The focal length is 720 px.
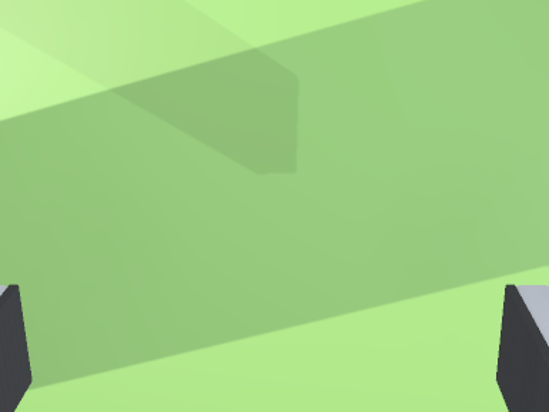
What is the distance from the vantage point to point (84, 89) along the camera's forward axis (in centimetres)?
14.8

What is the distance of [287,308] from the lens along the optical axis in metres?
0.17

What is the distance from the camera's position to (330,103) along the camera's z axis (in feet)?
0.48

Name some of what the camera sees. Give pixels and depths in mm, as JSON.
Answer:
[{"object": "tray", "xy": [327, 163], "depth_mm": 153}]

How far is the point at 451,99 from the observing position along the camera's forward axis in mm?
146

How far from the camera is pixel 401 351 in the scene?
0.17 metres

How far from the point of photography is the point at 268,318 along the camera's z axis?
16.9cm

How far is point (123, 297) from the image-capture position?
0.17 metres

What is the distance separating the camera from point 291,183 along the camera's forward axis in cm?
15.5
